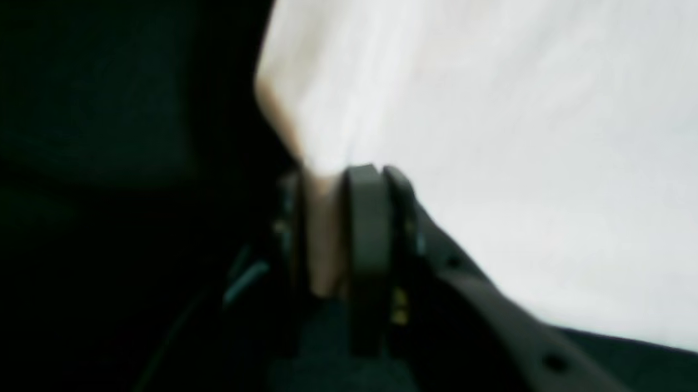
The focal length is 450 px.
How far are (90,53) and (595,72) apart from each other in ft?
0.444

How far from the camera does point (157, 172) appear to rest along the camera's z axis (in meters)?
0.120

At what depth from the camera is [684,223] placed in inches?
5.02

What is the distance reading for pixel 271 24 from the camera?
11.7cm

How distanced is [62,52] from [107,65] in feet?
0.041

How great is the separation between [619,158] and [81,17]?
0.150 metres

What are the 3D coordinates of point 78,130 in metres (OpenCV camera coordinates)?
(-0.072, -0.017, 0.119)

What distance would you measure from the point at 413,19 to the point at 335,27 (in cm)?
2.1

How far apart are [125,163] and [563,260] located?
0.120m

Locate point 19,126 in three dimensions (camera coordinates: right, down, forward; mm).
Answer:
(-87, -18, 118)

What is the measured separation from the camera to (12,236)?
11.5 centimetres

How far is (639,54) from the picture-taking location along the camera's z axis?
12.6cm

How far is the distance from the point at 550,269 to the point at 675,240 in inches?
1.49

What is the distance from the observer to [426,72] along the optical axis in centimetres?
11.9

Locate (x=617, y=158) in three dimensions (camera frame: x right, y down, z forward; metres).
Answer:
(0.073, -0.010, 0.125)

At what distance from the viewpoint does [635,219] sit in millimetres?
124

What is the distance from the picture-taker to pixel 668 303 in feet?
0.422

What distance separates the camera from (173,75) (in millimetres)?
122
